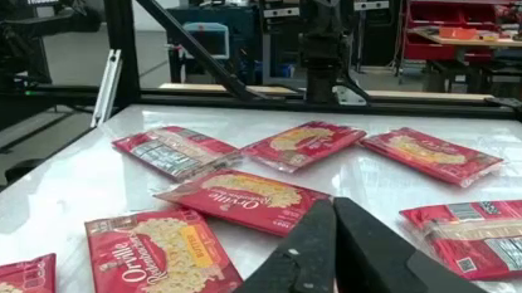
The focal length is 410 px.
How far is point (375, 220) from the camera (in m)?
0.089
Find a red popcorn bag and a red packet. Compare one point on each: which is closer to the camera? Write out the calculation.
Red popcorn bag: at (157, 255), depth: about 33.1 cm
Red packet: at (264, 204), depth: about 40.8 cm
Comparison: 33.1 < 40.8
Closer to the camera: red popcorn bag
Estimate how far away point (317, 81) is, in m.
0.720
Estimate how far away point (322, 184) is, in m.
0.484
